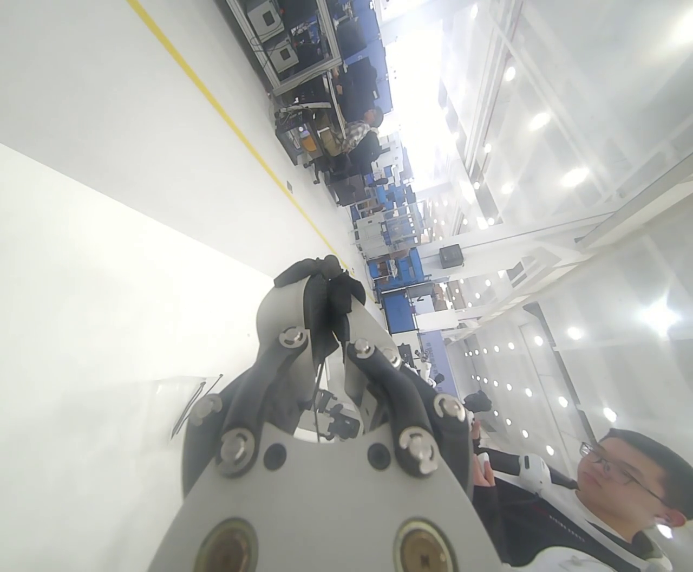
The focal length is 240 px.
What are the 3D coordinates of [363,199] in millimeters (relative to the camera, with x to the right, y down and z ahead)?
(629, -1805, 5106)

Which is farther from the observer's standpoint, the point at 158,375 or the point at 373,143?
the point at 373,143

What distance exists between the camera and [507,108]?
22.154 ft

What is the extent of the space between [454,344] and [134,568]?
32.785 feet

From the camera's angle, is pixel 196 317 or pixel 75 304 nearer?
pixel 75 304

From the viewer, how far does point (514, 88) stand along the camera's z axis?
21.208 feet

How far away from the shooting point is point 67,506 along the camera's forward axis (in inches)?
9.82

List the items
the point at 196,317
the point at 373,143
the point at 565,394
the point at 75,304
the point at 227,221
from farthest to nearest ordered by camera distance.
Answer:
1. the point at 565,394
2. the point at 373,143
3. the point at 227,221
4. the point at 196,317
5. the point at 75,304

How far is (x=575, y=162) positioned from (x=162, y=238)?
9795mm

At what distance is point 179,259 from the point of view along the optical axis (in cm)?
44.8

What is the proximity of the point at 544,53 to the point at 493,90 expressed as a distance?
3.605ft

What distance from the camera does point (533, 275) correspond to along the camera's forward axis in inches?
303.45

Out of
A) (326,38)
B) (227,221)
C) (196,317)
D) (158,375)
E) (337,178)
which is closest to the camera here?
(158,375)

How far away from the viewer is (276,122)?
286.7 centimetres

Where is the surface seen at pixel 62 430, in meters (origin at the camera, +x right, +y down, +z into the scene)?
(-0.289, 0.156, 0.257)

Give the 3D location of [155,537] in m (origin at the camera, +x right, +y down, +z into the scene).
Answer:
(-0.232, 0.329, 0.314)

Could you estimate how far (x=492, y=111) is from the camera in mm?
6925

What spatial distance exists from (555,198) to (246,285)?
984.9 cm

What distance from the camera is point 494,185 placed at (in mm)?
7754

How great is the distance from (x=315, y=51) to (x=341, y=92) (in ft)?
1.628

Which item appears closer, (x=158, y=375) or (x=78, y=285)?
(x=78, y=285)

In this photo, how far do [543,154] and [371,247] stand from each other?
583.3cm

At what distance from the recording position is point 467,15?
5728 millimetres
